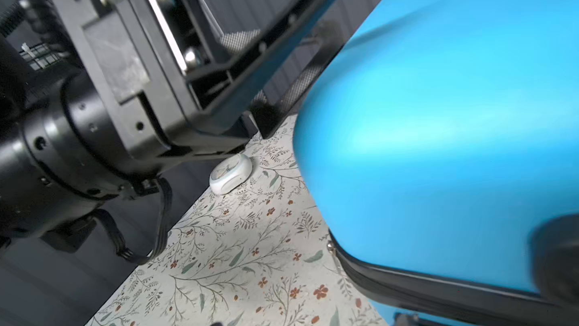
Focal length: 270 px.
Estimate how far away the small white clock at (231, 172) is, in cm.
56.8
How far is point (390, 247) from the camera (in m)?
0.132
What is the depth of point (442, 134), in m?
0.092
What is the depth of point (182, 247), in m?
0.532
